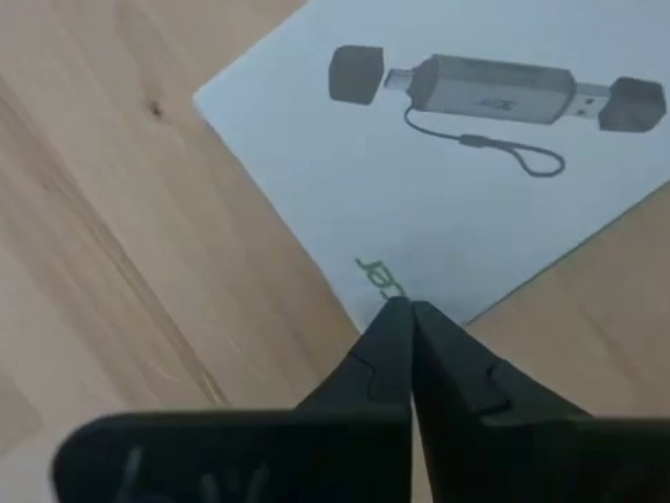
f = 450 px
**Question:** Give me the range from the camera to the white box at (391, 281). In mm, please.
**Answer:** approx. 104mm

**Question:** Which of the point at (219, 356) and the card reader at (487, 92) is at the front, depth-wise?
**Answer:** the card reader at (487, 92)

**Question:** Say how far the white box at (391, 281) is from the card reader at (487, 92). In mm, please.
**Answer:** approx. 49mm

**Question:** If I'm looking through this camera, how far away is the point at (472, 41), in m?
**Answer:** approx. 0.102m

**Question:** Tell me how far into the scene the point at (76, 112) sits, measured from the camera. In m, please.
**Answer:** approx. 0.130m

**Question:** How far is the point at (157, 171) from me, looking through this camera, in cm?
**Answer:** approx. 12.8cm

